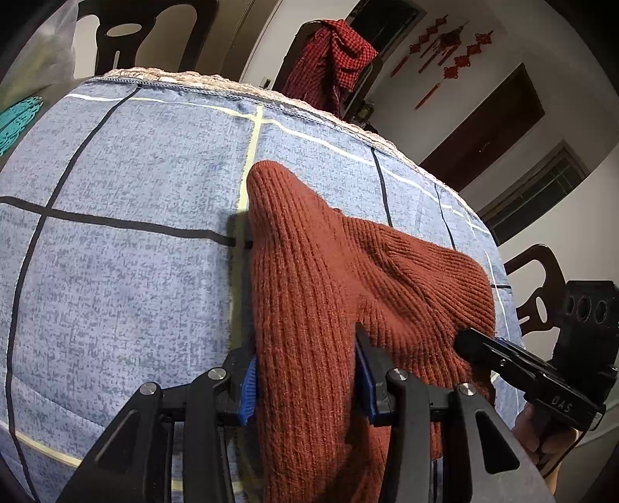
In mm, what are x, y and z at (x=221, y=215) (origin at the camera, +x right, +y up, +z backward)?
(-61, 36, -163)

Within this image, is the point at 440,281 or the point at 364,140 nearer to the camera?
the point at 440,281

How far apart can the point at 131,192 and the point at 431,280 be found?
8.80 inches

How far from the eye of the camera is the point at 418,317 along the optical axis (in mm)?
133

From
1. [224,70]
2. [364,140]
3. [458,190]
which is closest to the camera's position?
[364,140]

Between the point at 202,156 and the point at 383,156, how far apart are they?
0.253 meters

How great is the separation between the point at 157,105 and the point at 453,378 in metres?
0.349

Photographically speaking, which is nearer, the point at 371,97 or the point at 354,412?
the point at 354,412

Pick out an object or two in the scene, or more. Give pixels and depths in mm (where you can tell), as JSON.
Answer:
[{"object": "cloth", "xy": [116, 271], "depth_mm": 109}, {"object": "knit", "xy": [348, 279]}]

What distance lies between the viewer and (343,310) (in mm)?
98

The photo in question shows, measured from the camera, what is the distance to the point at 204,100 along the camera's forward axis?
0.199m

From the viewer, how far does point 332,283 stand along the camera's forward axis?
102mm

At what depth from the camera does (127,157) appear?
0.138m

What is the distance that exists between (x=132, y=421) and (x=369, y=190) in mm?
291

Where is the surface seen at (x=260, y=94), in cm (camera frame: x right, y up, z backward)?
(-5.6, 21.1, -23.4)

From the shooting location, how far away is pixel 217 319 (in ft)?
0.425

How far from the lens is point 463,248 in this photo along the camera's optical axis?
1.146 feet

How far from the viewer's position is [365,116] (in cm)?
252.2
